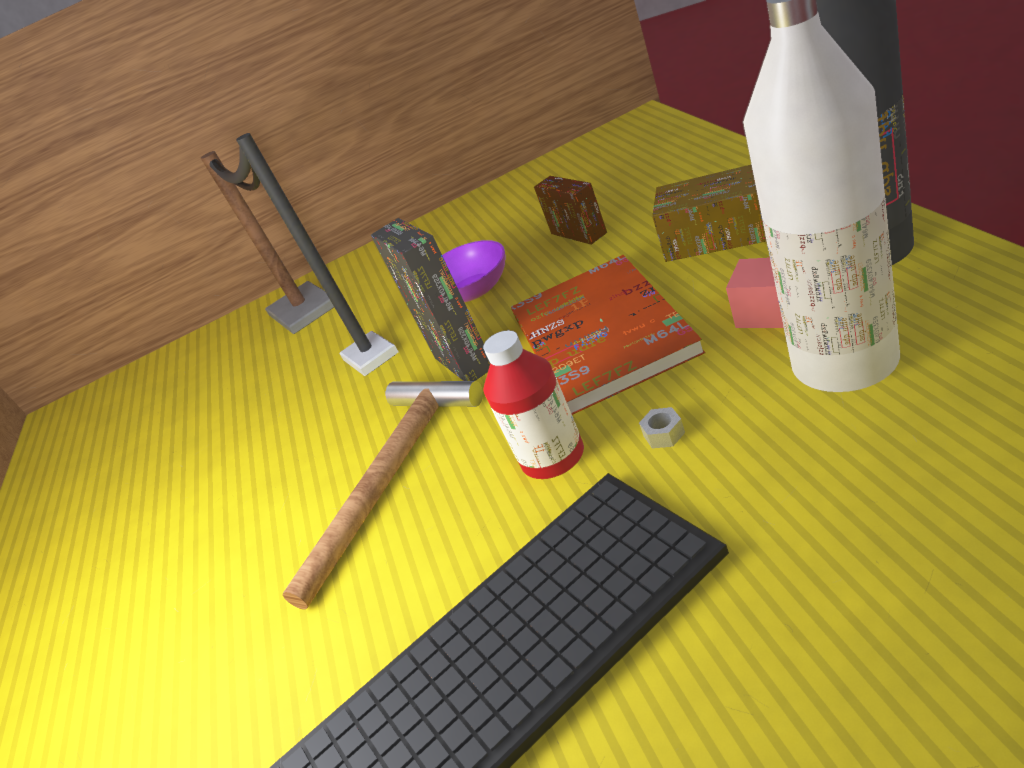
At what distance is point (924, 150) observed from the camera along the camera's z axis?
2.162 meters

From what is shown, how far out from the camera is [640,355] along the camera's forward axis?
0.779 meters

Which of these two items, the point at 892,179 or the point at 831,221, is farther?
the point at 892,179

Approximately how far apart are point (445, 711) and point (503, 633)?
2.64 inches

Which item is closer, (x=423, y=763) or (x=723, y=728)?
(x=723, y=728)

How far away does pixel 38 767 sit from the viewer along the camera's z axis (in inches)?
26.33

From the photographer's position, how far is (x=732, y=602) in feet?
1.824

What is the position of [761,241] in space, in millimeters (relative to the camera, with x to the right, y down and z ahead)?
(275, -157, 886)

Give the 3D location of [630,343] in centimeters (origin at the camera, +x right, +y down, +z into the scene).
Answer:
(11.8, -4.0, 80.0)

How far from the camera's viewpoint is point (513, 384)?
0.664 metres

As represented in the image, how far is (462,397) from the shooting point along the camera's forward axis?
82.9 cm

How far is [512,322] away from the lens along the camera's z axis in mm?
945

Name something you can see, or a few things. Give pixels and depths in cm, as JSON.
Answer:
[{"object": "box", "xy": [571, 209], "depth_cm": 100.5}]

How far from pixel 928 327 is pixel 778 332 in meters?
0.126

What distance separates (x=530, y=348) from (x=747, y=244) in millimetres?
267

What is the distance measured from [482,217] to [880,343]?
0.693 metres

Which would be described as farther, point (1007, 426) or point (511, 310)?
point (511, 310)

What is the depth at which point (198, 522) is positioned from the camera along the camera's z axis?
0.859 meters
